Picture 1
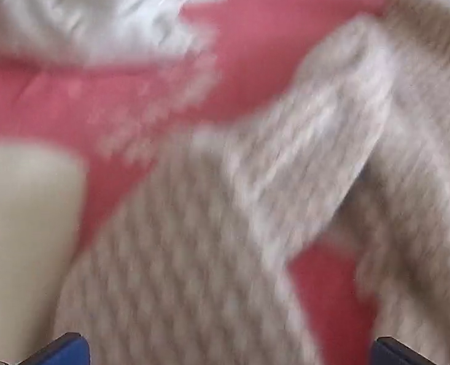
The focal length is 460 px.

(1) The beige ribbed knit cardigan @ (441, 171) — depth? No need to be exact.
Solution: Seen from the camera, the beige ribbed knit cardigan @ (441, 171) lies at a depth of 28 cm.
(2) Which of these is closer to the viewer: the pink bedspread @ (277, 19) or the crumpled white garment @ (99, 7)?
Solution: Out of the pink bedspread @ (277, 19) and the crumpled white garment @ (99, 7), closest to the camera is the crumpled white garment.
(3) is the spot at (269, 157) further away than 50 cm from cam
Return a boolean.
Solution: false
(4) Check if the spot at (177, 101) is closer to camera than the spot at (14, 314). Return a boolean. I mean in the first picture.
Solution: false
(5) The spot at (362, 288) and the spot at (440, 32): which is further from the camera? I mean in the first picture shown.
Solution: Measured from the camera, the farther of the spot at (362, 288) and the spot at (440, 32) is the spot at (440, 32).
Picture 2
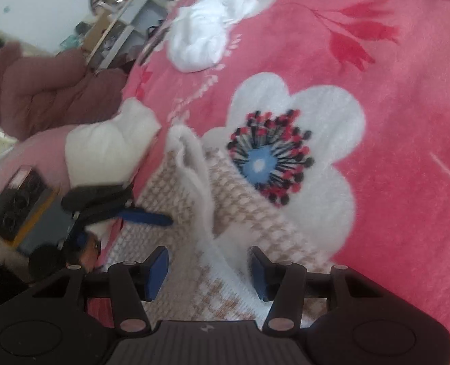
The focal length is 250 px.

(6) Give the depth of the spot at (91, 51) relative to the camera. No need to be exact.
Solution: The spot at (91, 51) has a depth from the camera of 147 cm.
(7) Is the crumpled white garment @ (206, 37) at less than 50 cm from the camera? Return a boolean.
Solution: true
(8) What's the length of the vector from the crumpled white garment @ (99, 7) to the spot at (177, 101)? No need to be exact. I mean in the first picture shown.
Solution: The vector from the crumpled white garment @ (99, 7) to the spot at (177, 101) has a length of 13 cm.
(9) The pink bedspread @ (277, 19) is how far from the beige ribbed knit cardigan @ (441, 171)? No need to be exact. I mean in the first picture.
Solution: The Euclidean distance from the beige ribbed knit cardigan @ (441, 171) to the pink bedspread @ (277, 19) measures 26 cm.
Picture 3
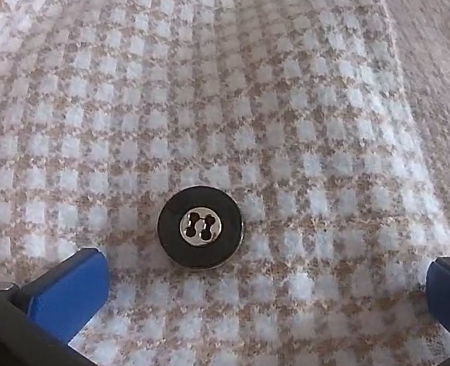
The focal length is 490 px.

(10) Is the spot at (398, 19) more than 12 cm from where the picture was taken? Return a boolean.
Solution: true
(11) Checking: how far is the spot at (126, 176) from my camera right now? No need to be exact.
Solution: The distance between the lens and the spot at (126, 176) is 17 cm.
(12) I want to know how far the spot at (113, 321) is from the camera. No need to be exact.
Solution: In camera coordinates, the spot at (113, 321) has a depth of 14 cm.
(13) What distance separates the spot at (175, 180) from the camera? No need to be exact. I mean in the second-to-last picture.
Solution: In camera coordinates, the spot at (175, 180) has a depth of 26 cm.
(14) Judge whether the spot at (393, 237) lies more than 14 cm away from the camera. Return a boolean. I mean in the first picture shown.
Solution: true
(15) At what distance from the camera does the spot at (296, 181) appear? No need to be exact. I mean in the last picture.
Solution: Seen from the camera, the spot at (296, 181) lies at a depth of 16 cm.
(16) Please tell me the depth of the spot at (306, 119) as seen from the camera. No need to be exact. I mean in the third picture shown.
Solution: The camera is separated from the spot at (306, 119) by 17 cm.
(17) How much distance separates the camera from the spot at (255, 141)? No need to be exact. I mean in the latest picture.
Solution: The camera is separated from the spot at (255, 141) by 17 cm.
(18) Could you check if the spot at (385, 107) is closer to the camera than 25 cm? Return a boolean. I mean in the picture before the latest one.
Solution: true
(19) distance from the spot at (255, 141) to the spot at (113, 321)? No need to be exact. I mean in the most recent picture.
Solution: The distance of the spot at (255, 141) from the spot at (113, 321) is about 8 cm.
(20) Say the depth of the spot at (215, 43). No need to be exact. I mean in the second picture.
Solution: Seen from the camera, the spot at (215, 43) lies at a depth of 37 cm.
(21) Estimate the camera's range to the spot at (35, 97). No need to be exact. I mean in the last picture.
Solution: The spot at (35, 97) lies at roughly 17 cm from the camera.
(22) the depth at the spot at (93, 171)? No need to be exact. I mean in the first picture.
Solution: In camera coordinates, the spot at (93, 171) has a depth of 32 cm.
